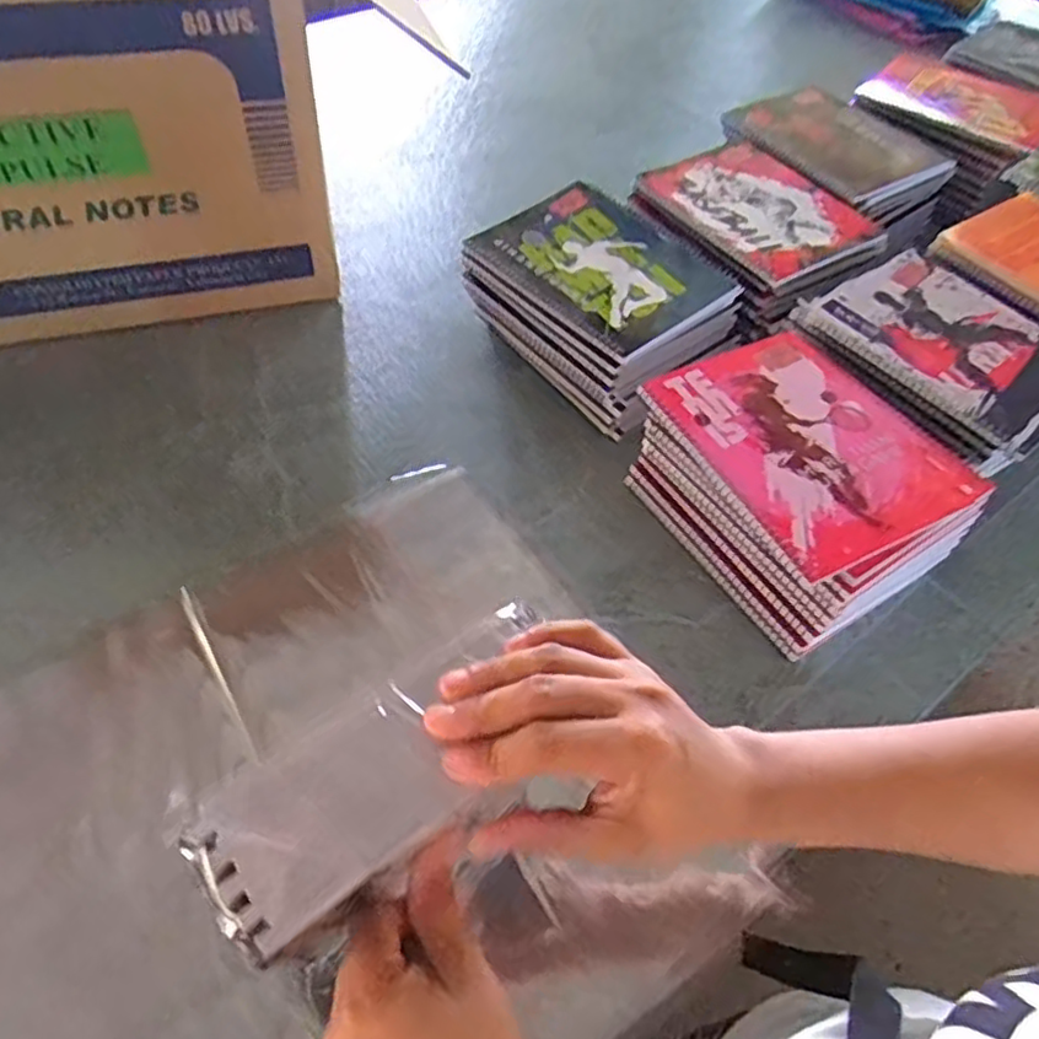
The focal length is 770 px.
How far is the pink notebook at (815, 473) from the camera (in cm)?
54.0
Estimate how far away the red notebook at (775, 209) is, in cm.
69.8
